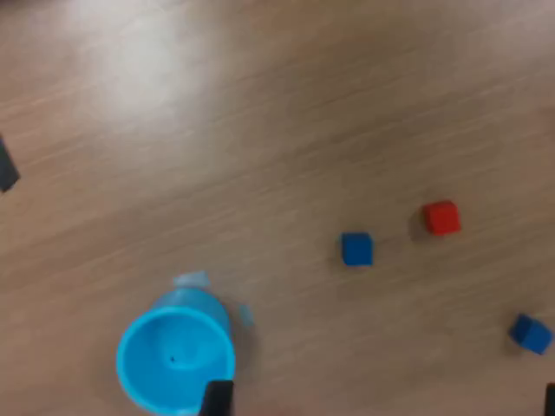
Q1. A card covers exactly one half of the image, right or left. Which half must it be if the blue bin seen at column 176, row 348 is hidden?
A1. Left.

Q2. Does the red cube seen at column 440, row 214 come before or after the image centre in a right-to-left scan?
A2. Before.

